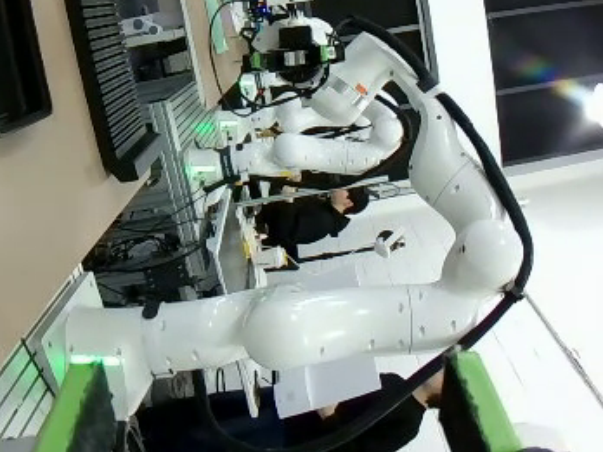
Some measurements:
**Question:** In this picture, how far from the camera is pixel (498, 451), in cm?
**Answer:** approximately 10.1 centimetres

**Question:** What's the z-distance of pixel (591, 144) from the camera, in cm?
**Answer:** approximately 546.5 centimetres

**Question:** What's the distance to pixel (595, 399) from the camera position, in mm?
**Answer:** approximately 3159 millimetres

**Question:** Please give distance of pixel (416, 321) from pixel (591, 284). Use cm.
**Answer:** approximately 372.4 centimetres

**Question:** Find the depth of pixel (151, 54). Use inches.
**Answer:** approximately 111.4 inches

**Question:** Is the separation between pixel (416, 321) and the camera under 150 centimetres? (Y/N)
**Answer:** Y

